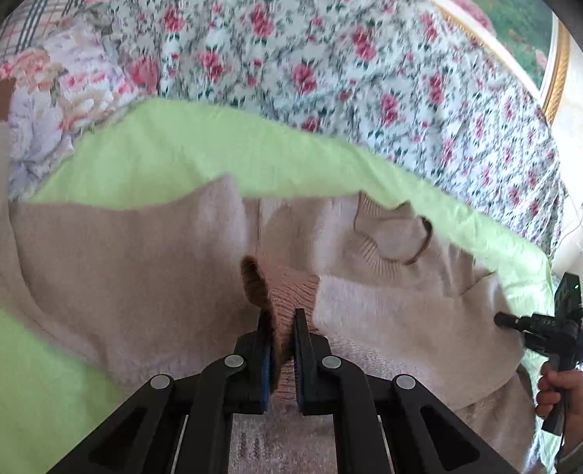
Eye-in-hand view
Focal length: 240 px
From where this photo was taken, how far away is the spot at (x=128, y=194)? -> 21.0 cm
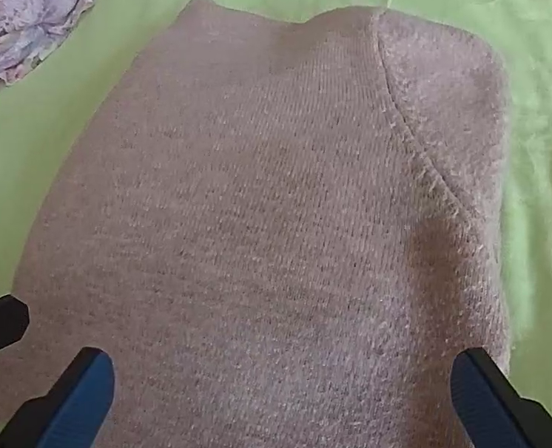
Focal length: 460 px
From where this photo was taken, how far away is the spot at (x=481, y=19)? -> 29.3 cm
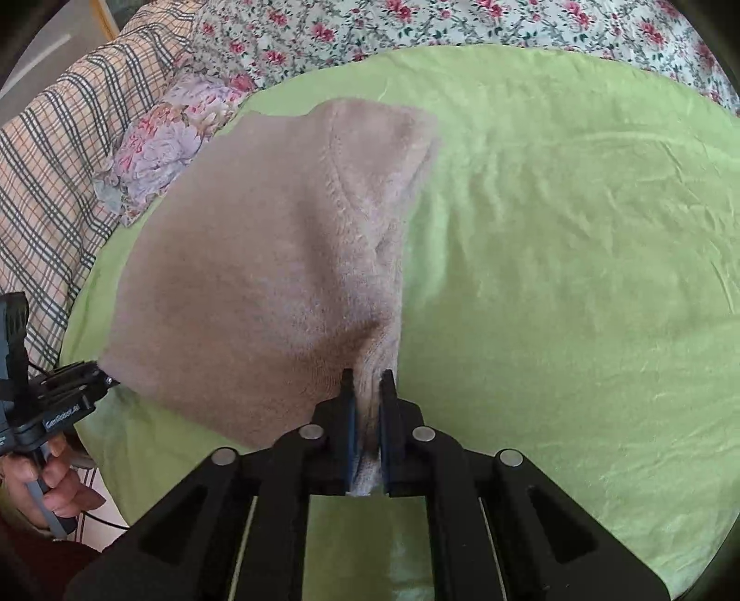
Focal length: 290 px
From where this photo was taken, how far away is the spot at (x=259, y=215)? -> 14.4 cm
